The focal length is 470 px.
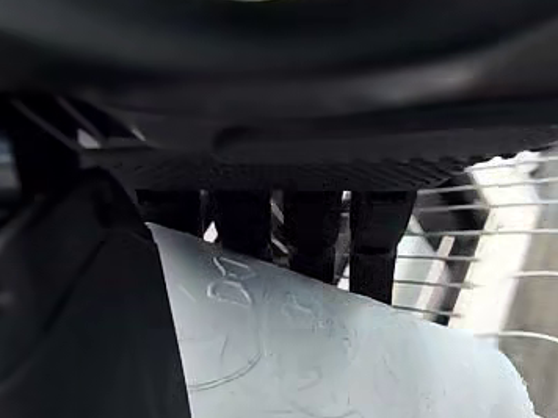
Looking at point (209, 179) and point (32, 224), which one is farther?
point (209, 179)

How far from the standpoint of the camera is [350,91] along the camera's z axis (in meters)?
0.060

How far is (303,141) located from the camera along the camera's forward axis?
0.226 ft

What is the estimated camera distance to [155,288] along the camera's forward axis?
6.9 centimetres

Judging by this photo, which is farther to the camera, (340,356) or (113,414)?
(340,356)

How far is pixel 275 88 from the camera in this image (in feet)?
0.193

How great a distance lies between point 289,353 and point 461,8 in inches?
2.69

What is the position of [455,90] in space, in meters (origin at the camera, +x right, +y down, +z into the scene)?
(0.023, -0.015, 0.061)

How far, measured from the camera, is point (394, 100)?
0.203 feet

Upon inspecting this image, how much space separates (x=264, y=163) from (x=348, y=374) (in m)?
0.050

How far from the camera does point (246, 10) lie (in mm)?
52

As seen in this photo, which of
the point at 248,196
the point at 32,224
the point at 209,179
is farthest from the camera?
the point at 248,196

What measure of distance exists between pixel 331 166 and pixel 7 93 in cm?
4.6

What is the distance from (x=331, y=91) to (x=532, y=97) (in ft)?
0.090

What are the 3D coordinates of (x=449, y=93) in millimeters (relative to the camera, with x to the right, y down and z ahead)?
(22, -15, 61)

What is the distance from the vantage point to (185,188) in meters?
0.084

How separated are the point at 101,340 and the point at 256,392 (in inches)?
1.64

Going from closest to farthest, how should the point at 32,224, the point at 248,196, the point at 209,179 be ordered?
the point at 32,224, the point at 209,179, the point at 248,196

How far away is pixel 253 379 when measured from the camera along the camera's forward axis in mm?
93

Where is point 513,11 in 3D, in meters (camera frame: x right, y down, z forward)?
(0.026, -0.022, 0.053)

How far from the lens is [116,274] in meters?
0.062

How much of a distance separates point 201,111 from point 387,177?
39 mm
